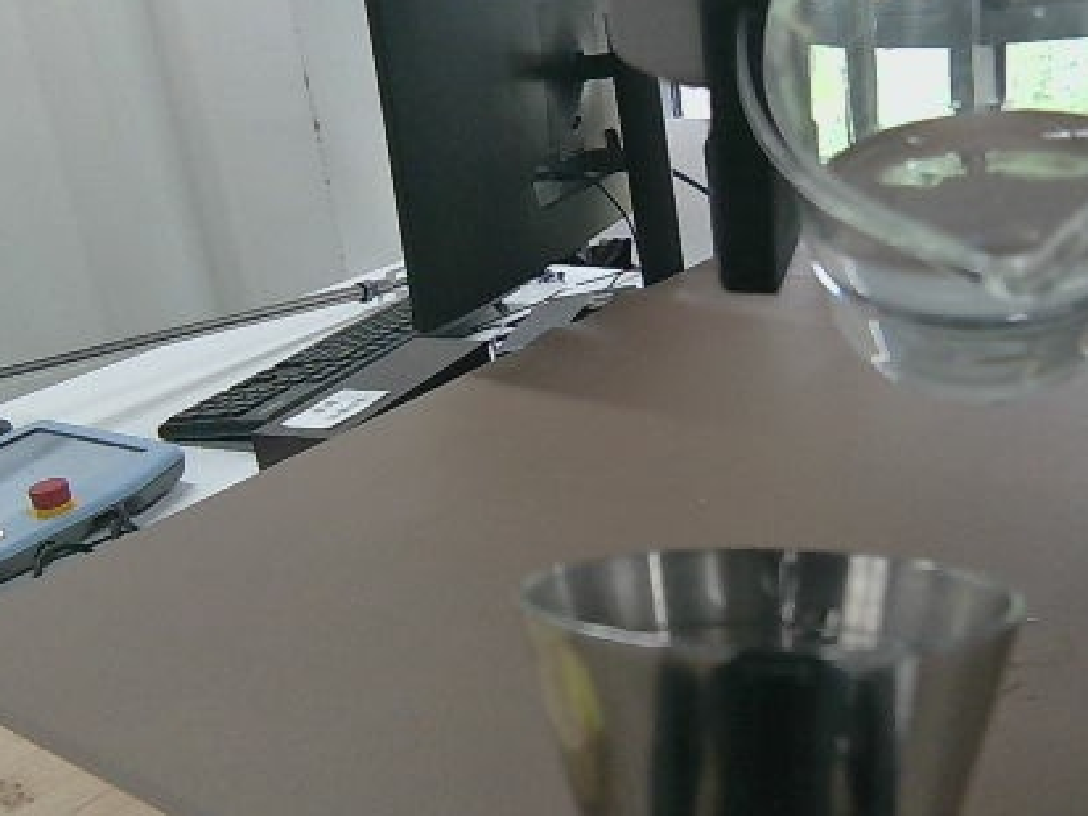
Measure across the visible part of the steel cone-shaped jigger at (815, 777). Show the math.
True size ~ 3.6 cm
Edges: (569, 777), (965, 777)
Size in pixels = 965 - 569 = 396 px
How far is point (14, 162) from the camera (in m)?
2.573
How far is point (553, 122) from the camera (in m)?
1.080
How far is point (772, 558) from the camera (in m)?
0.140
